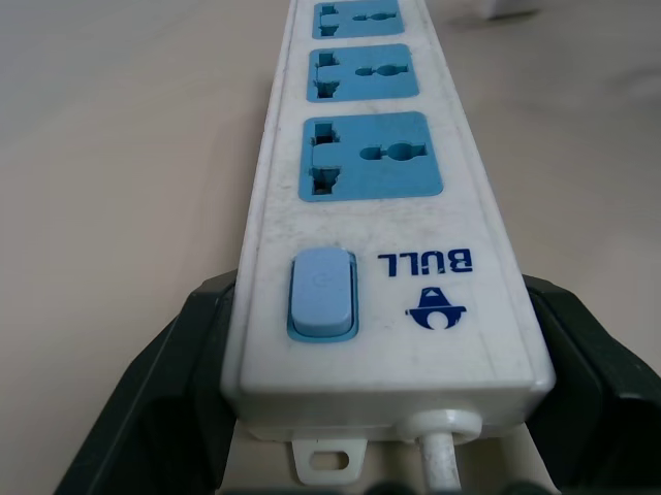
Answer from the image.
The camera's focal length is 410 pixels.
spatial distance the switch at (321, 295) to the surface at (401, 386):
20 millimeters
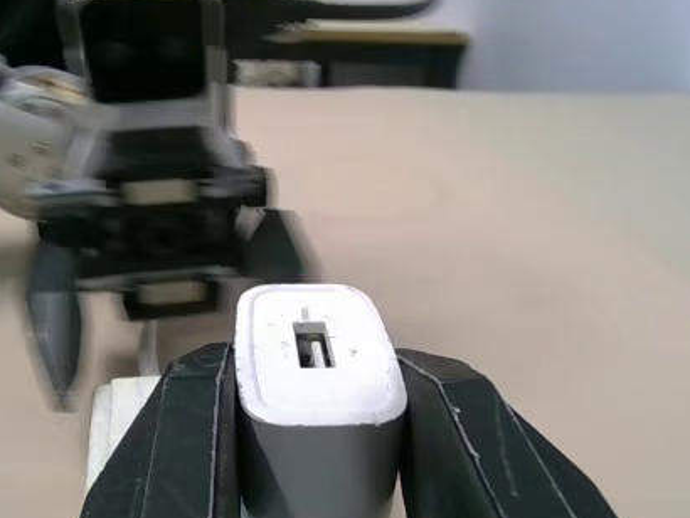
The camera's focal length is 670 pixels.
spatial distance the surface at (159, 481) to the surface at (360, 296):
47 millimeters
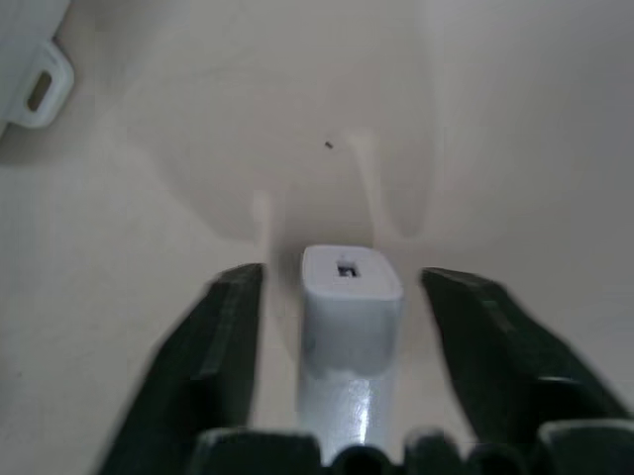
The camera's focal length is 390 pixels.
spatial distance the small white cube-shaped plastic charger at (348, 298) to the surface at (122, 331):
82 millimeters
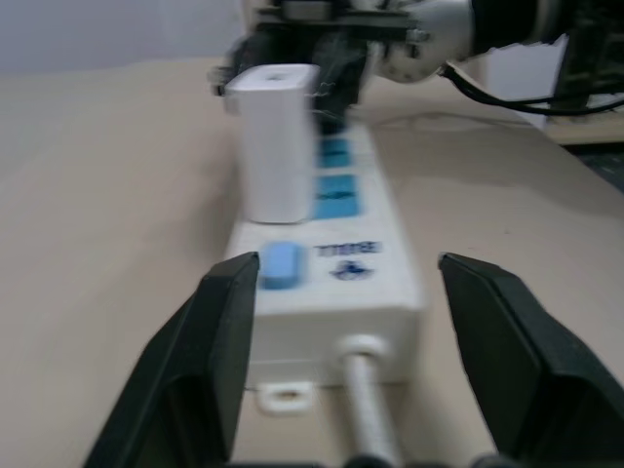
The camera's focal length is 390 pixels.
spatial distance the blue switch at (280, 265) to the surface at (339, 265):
18 millimeters
